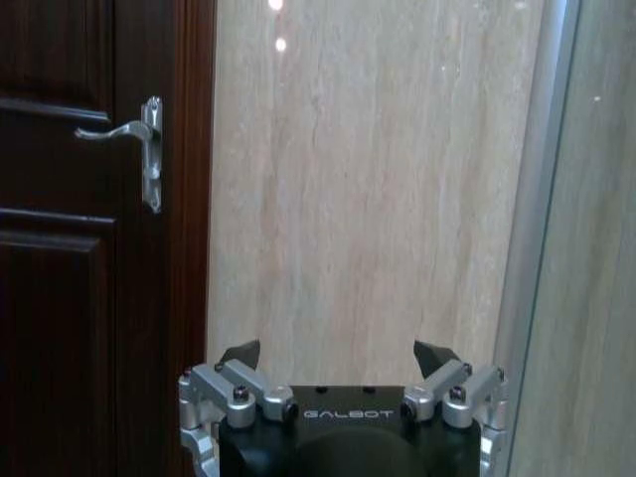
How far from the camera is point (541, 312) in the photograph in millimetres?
540

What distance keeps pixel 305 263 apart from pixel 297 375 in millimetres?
149

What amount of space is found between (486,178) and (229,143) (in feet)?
1.407

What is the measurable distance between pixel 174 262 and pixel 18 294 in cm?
35.1

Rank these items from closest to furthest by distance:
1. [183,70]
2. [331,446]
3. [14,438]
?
[331,446] < [183,70] < [14,438]

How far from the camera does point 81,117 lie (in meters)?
0.560

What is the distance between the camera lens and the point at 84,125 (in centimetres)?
56.2

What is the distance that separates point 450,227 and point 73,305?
701mm

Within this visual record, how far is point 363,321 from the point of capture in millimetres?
554

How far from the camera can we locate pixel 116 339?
61.5 cm

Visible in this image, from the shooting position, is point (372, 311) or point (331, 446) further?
point (372, 311)

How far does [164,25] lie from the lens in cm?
55.6

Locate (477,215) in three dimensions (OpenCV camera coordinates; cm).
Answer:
(27.1, -3.4, 55.3)

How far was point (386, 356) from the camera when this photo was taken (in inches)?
22.32

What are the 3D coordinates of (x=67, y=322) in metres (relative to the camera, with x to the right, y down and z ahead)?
(-0.481, 0.115, 0.601)

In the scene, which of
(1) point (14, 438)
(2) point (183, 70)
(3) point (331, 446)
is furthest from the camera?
(1) point (14, 438)

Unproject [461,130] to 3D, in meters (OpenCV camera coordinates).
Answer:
(0.233, -0.138, 0.530)

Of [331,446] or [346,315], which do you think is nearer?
[331,446]

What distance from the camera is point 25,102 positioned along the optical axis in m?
0.548

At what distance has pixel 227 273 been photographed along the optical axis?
1.697 ft

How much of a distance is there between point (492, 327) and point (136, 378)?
68.7cm

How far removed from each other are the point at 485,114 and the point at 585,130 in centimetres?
14.6

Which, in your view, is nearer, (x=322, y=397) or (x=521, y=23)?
(x=322, y=397)
